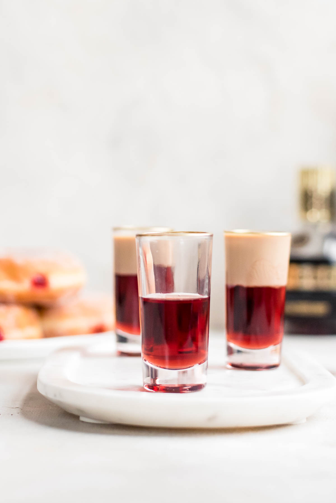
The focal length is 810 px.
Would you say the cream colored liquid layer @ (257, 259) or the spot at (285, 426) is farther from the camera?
cream colored liquid layer @ (257, 259)
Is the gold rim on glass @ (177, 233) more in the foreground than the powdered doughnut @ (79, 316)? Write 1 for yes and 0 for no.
1
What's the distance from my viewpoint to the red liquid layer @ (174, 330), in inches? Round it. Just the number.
20
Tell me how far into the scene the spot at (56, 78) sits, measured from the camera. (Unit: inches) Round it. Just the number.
37
